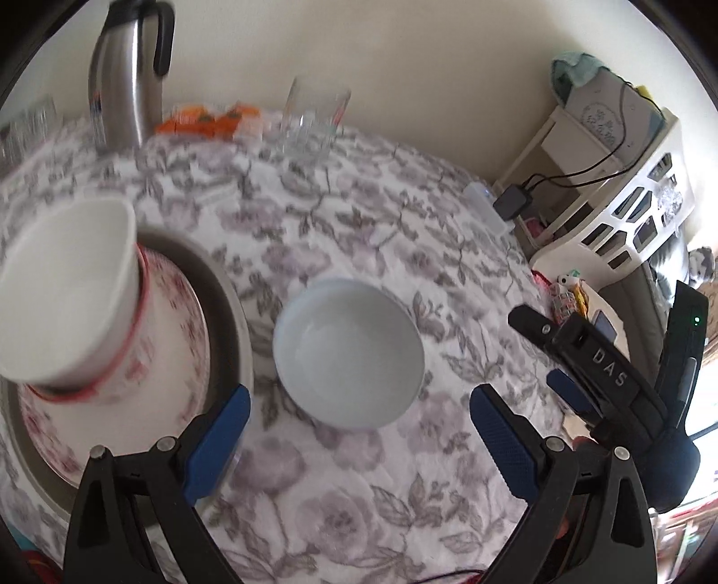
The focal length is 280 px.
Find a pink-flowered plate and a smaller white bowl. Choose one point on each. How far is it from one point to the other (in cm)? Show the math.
Pink-flowered plate: pixel (173, 372), depth ≈ 15.2 cm
Smaller white bowl: pixel (348, 347), depth ≈ 23.0 cm
Offset in the image plane ≈ 11.7 cm
Depth offset = 23.0 − 15.2 = 7.8 cm
Straight-line distance = √(offset in the image plane² + depth offset²) = √(11.7² + 7.8²) = 14.1 cm
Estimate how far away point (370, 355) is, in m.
0.23
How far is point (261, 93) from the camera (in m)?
0.38
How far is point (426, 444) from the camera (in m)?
0.23
